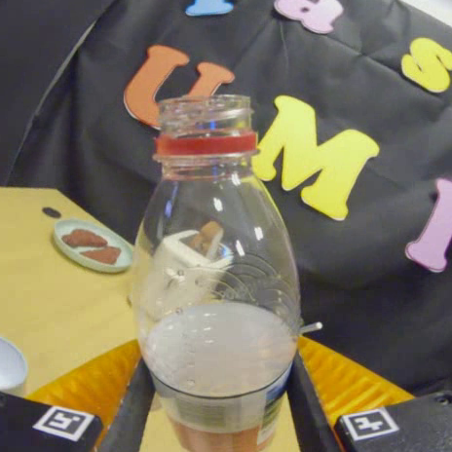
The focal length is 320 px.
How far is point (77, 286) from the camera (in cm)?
56.8
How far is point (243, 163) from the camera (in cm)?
9.5
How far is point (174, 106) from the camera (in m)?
0.09
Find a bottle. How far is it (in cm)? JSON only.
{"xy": [216, 303], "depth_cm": 9.2}
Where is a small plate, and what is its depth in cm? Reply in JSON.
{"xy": [65, 225], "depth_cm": 72.9}
